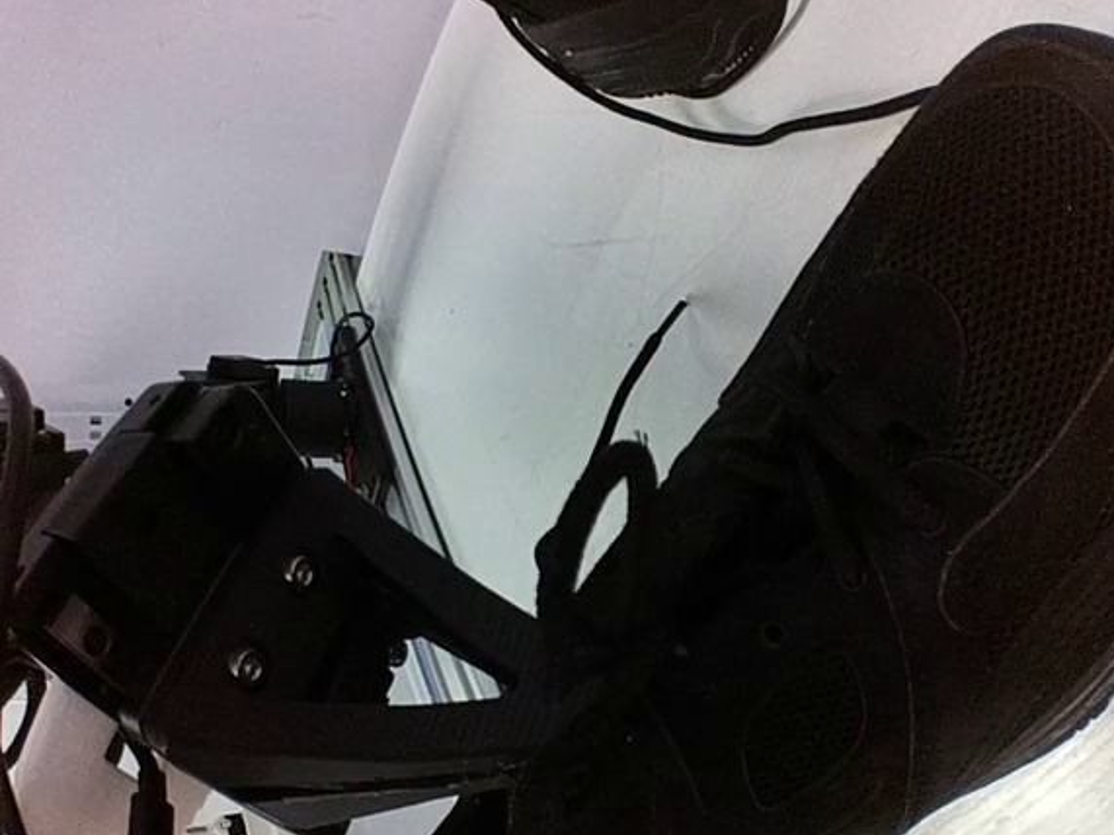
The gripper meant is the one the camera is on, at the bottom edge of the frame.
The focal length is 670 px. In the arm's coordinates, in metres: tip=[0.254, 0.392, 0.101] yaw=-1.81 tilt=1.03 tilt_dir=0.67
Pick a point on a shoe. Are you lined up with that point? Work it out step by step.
Shoe: pixel (951, 502)
Going straight down, the gripper lands at: (688, 780)
Offset right in the image ≈ 0.035 m
Offset up in the image ≈ 0.045 m
Image right, in the arm's axes = (cos(yaw), sin(yaw)) = (cos(-1.81), sin(-1.81)) = (-0.237, -0.972)
Image up, in the arm's axes = (-sin(yaw), cos(yaw)) = (0.972, -0.237)
Move = offset right × image right + offset up × image up = 0.035 × (-0.237, -0.972) + 0.045 × (0.972, -0.237) = (0.035, -0.045) m
New position = tip + move = (0.254, 0.392) + (0.035, -0.045) = (0.289, 0.347) m
Distance to move = √(0.035² + (-0.045)²) = 0.057 m
Lined up (within 0.02 m)? 0.057 ≥ 0.02, so no
